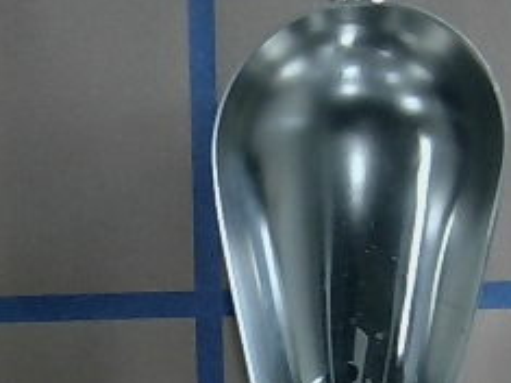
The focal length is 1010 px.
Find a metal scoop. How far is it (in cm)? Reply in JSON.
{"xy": [362, 120], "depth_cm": 33.4}
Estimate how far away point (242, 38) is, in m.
0.384
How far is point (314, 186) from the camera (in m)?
0.339
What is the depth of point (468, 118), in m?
0.332
